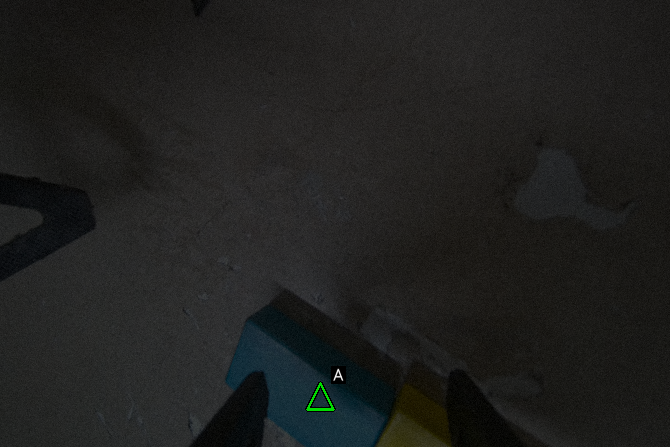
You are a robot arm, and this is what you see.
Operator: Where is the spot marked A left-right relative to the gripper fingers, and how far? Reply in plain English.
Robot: The horizontal offset in the image from the tool tip to the spot marked A is 12 mm to the left.
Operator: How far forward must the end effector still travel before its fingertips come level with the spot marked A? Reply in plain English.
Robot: The axial distance from the jaws to the spot marked A is 8 mm.
